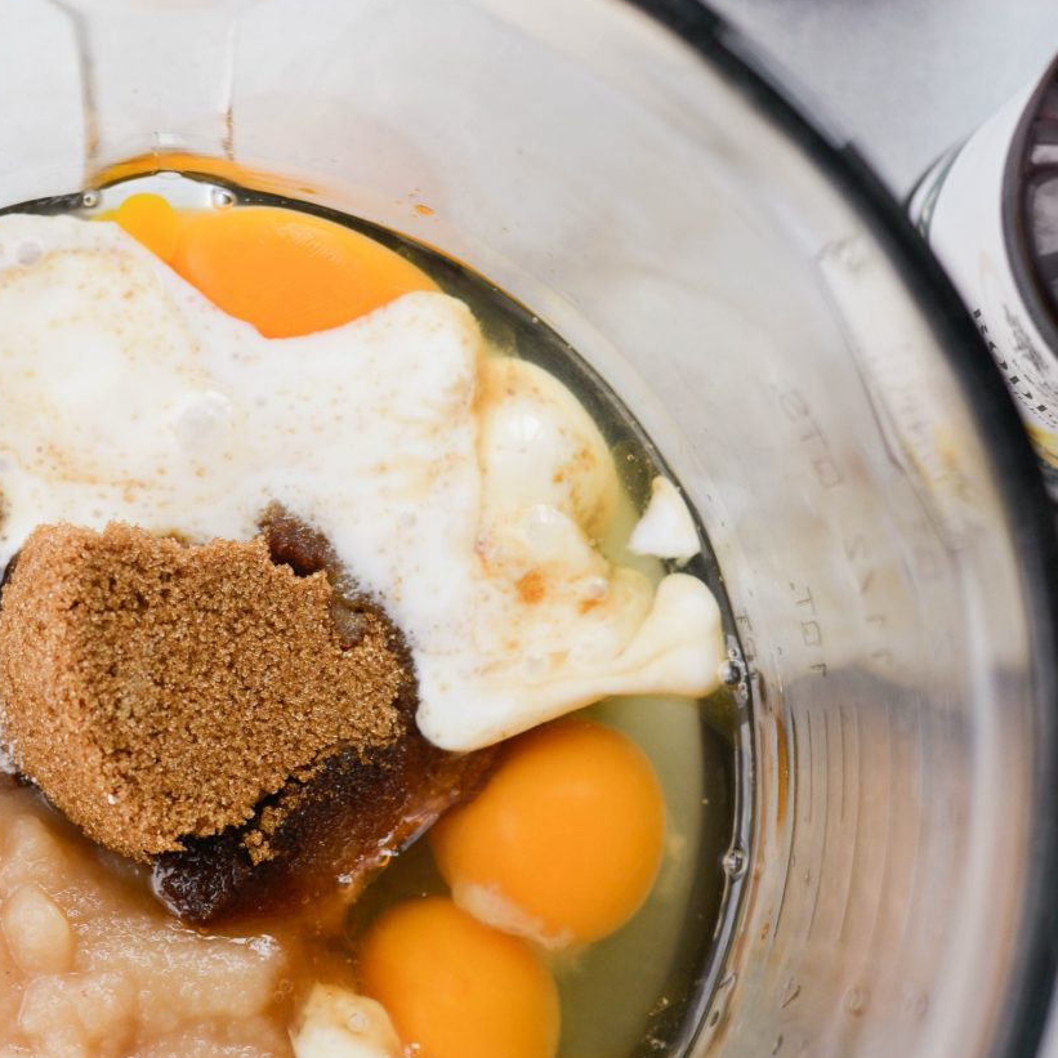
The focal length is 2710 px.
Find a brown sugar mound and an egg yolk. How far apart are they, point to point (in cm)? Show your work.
Brown sugar mound: pixel (182, 683), depth ≈ 37.2 cm
Egg yolk: pixel (273, 262), depth ≈ 39.4 cm
Offset in the image plane ≈ 6.3 cm
Depth offset = 39.4 − 37.2 = 2.2 cm
Distance = √(offset in the image plane² + depth offset²) = √(6.3² + 2.2²) = 6.7 cm
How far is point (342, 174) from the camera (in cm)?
40.2
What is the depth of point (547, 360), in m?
0.409
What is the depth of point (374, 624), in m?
0.382
